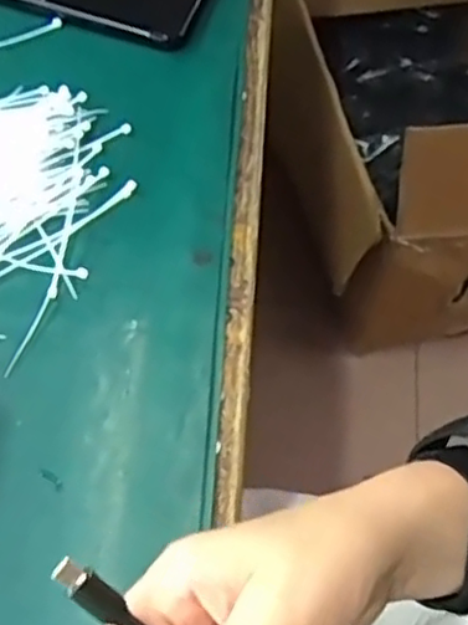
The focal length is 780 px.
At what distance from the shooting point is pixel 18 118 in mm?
443

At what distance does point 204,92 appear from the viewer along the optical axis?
468 millimetres

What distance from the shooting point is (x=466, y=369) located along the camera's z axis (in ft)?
3.984

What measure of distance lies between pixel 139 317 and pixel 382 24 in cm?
110.5

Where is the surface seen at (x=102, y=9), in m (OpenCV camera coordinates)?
(-0.077, -0.176, 0.484)

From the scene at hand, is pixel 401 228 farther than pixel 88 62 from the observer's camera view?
Yes

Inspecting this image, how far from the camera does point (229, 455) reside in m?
0.366

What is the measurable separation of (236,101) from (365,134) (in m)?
0.816

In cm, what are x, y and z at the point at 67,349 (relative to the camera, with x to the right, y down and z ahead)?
(-8.1, 1.9, 38.5)

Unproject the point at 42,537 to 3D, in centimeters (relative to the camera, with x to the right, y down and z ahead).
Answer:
(-8.6, 10.0, 34.4)

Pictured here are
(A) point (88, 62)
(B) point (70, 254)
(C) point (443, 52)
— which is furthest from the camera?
(C) point (443, 52)

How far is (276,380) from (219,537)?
0.916 meters

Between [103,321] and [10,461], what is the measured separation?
82 millimetres

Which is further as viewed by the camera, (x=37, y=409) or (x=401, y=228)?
(x=401, y=228)

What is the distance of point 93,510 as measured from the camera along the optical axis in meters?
0.349

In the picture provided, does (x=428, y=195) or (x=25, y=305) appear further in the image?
(x=428, y=195)

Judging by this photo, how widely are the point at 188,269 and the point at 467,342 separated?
35.75 inches

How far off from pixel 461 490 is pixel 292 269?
888mm

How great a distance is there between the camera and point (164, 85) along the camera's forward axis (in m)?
0.472

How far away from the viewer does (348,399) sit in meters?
1.193

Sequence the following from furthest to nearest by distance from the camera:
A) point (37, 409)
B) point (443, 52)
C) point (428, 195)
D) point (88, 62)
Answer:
point (443, 52) > point (428, 195) > point (88, 62) > point (37, 409)

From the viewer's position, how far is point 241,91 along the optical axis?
47.5 centimetres

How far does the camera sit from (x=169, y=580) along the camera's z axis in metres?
0.258
